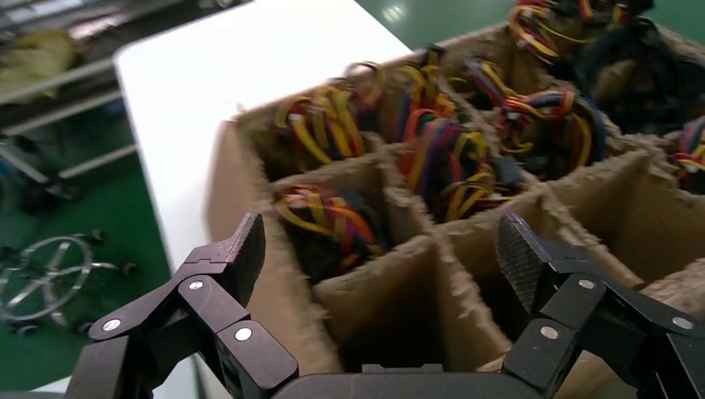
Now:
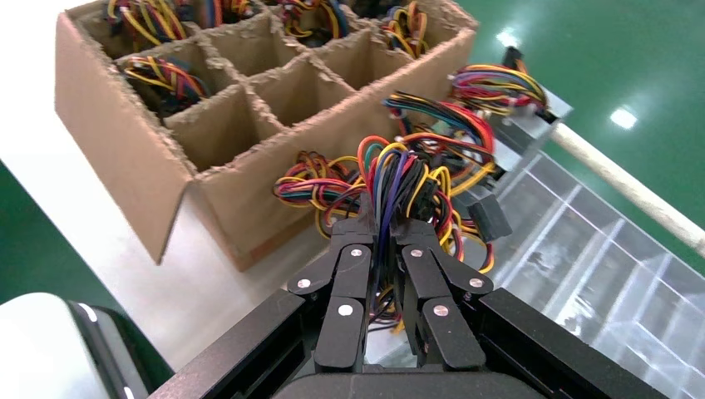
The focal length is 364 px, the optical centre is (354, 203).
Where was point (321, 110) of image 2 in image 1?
hidden
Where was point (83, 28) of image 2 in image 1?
[247, 139]
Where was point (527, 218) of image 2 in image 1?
out of view
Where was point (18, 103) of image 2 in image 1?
[193, 178]
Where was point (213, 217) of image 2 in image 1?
out of view
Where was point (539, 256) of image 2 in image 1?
out of view
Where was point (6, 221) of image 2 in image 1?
hidden
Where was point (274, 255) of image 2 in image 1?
out of view
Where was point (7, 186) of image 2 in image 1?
hidden
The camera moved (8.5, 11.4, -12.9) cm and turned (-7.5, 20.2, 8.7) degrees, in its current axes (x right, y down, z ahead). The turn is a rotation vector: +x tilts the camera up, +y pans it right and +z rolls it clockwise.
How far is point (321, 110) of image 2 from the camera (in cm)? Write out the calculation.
In image 1: hidden, so can't triangulate
Depth by eye ≈ 46.0 cm
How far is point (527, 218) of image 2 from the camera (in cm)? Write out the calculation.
In image 1: out of view, so can't triangulate
Depth by eye ≈ 52.3 cm
